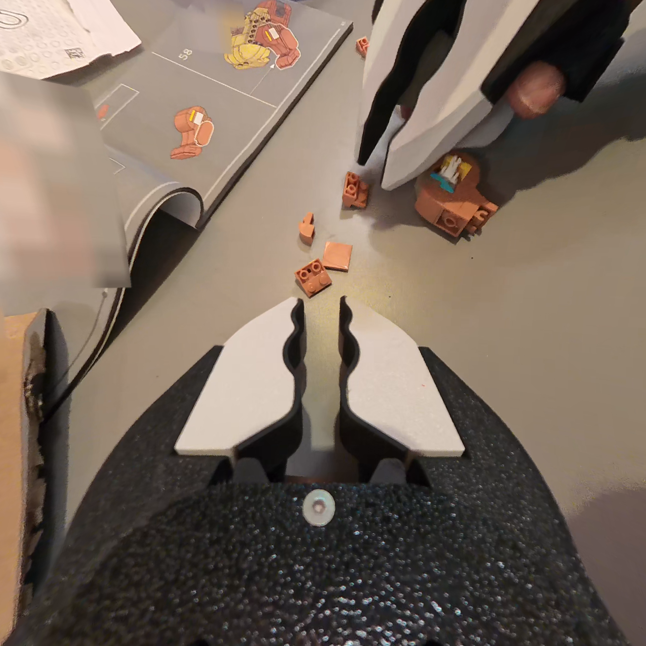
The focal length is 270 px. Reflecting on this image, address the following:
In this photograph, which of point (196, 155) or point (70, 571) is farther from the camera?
point (196, 155)

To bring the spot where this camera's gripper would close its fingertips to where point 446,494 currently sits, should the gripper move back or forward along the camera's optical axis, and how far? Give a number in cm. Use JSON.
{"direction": "back", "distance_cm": 8.8}

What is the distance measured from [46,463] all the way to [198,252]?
0.139 meters

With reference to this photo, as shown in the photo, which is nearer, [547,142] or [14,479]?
[14,479]

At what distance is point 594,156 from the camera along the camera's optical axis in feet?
0.546

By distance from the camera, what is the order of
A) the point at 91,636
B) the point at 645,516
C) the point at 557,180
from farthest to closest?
the point at 557,180, the point at 645,516, the point at 91,636

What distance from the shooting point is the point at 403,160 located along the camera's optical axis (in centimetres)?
13.4

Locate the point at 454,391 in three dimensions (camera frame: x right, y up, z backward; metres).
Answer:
(0.037, -0.020, -0.077)

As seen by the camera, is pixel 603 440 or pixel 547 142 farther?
pixel 547 142

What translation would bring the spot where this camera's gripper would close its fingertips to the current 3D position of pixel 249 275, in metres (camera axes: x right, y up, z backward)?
(-0.044, 0.018, -0.019)

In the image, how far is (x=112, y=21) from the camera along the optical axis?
0.217 m

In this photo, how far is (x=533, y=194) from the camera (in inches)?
6.43

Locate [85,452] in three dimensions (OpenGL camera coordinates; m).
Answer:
(-0.126, -0.068, -0.143)

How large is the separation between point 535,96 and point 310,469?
186 mm

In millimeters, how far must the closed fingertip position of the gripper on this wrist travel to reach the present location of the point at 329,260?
30

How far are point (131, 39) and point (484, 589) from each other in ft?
1.164

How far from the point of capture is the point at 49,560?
0.132 m

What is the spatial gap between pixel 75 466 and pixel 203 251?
134 mm

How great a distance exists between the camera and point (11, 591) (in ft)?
0.410

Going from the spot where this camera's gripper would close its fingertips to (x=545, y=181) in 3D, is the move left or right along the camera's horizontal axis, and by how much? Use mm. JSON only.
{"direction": "right", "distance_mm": 136}

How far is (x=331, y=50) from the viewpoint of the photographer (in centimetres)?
19.5

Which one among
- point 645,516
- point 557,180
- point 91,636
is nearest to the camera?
point 91,636

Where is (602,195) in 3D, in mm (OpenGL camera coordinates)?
(165, 75, -160)

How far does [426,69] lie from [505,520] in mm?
196

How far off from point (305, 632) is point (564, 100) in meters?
0.284

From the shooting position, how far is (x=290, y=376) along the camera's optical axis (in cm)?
8.2

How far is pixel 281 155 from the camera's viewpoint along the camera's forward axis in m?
0.181
